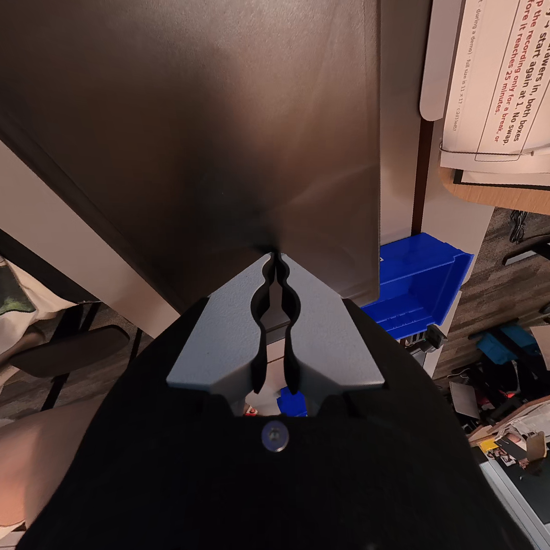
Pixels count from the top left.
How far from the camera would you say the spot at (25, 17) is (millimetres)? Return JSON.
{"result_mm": 73}
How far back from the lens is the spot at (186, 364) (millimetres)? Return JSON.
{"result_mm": 69}
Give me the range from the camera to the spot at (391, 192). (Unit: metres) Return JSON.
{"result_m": 0.395}
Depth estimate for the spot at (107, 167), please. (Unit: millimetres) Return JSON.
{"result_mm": 104}
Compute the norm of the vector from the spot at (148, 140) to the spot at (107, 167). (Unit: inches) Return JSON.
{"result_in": 0.9}
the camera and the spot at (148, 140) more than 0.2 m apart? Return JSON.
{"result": false}
